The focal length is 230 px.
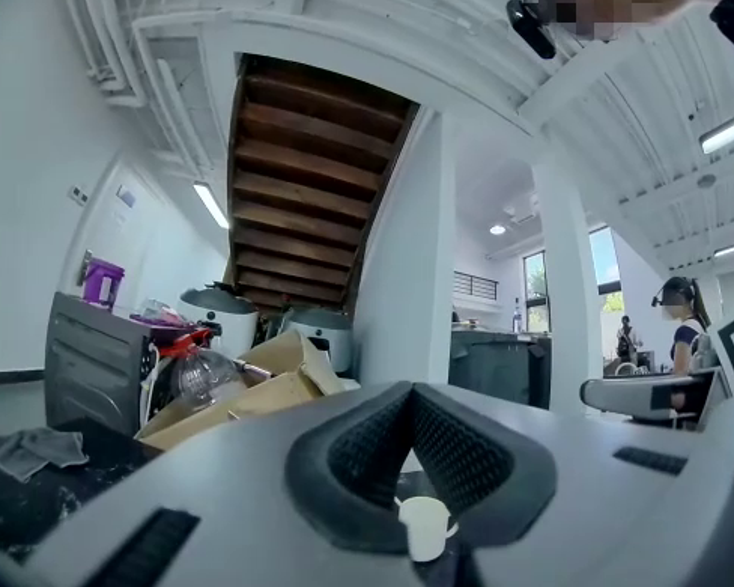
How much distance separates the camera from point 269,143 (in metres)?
1.506

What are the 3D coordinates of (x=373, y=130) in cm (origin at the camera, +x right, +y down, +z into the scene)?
(0.9, -118.6, 143.0)

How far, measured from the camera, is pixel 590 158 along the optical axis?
120.5 cm

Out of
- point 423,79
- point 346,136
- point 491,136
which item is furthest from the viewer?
point 346,136

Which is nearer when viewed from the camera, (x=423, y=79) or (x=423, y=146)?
(x=423, y=79)

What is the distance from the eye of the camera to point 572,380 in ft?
2.857

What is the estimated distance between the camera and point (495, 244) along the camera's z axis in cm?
558.7

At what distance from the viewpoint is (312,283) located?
2.546 meters

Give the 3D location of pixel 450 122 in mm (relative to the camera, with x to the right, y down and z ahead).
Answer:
(492, -1090, 1145)

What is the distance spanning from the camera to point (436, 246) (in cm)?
94.8

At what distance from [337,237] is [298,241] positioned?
410 millimetres

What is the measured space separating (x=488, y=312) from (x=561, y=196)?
17.310ft

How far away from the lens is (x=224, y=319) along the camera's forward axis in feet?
4.334

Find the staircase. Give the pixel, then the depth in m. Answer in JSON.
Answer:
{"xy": [307, 182], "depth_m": 1.736}

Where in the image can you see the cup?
(424, 529)

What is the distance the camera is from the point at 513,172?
120.98 inches

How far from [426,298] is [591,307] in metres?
0.961

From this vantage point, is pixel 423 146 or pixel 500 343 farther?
pixel 423 146

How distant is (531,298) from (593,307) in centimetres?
517.5
